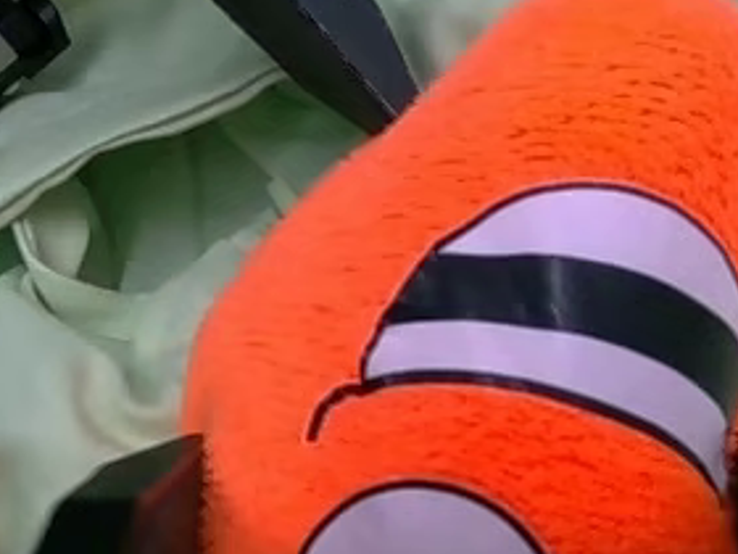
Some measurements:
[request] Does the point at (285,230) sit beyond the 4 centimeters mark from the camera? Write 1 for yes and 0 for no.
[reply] 1
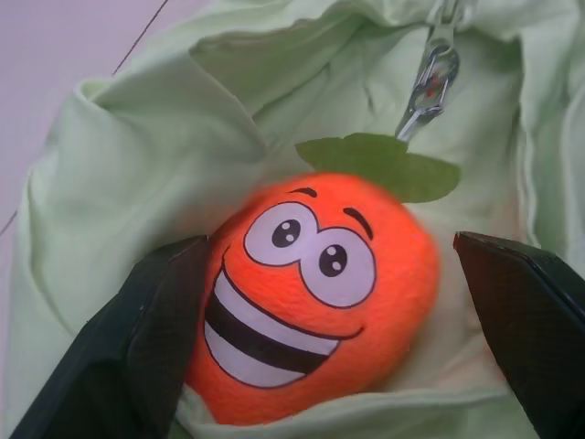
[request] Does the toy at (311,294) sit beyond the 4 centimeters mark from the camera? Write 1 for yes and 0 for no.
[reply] 1
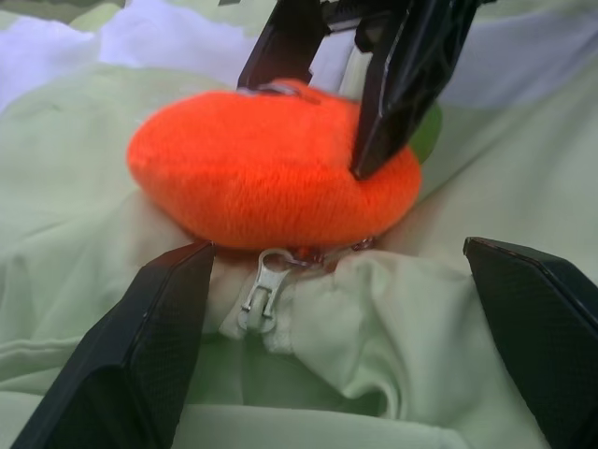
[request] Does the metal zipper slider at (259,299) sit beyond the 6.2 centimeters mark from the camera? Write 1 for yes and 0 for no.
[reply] 1
